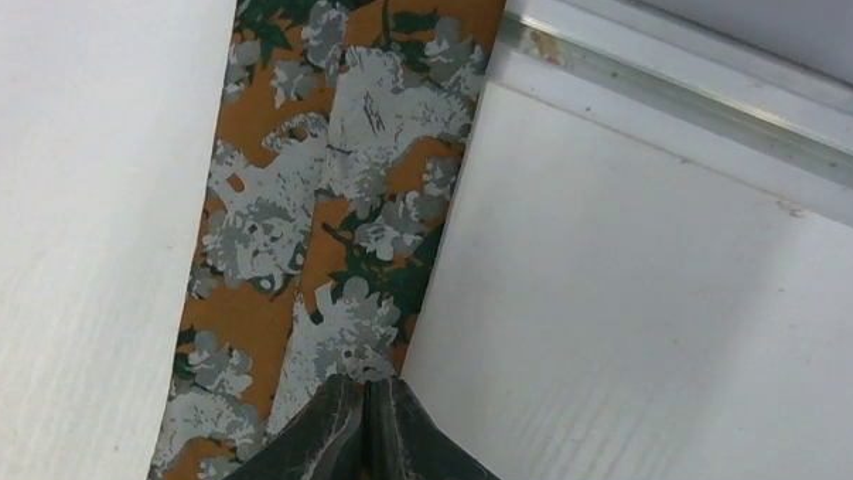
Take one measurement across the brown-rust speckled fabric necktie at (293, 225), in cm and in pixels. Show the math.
True size ≈ 7.2 cm
Endpoints: (204, 209), (436, 252)
Size in the image = √((436 − 204)² + (252 − 209)²) = 236 px
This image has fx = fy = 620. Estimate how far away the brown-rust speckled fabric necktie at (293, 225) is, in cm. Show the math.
Depth = focal length × true size / size in the image = 620 × 7.2 / 236 = 18.9 cm
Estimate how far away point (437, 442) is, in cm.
9.9
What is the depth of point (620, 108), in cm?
18.5
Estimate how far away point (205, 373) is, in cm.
18.9
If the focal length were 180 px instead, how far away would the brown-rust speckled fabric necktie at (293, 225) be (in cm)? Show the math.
Depth = focal length × true size / size in the image = 180 × 7.2 / 236 = 5.5 cm
